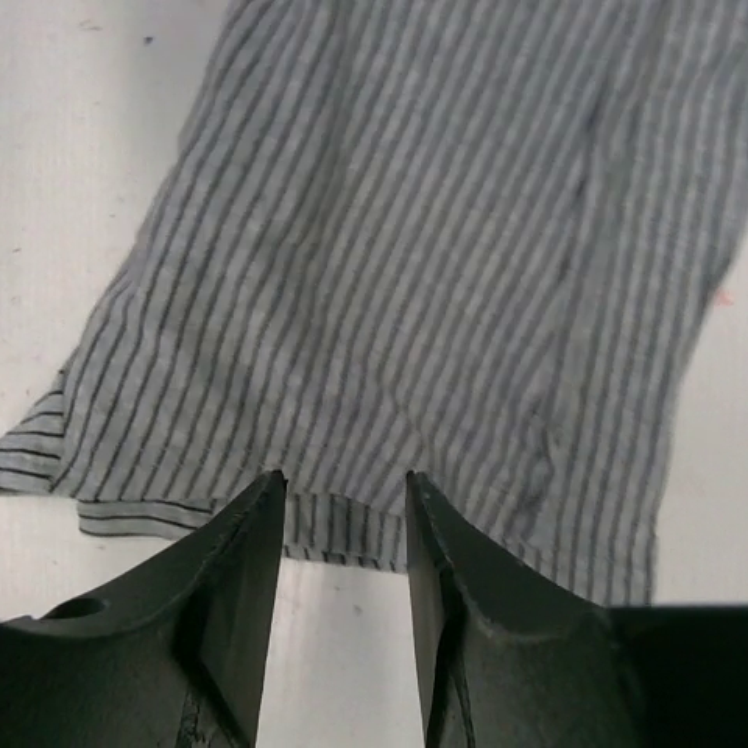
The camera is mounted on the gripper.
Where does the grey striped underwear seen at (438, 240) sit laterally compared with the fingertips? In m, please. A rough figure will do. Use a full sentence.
To line the gripper up with the grey striped underwear seen at (438, 240), it needs to move 0.03 m to the right.
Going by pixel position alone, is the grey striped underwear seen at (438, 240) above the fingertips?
Yes.
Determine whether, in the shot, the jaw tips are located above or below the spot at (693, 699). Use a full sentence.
The jaw tips appear above the spot at (693, 699) in the shot.
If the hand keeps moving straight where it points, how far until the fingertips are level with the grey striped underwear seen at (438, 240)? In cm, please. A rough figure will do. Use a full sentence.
Depth-wise, along the approach, the grey striped underwear seen at (438, 240) lies in front of the fingers by 9 cm.
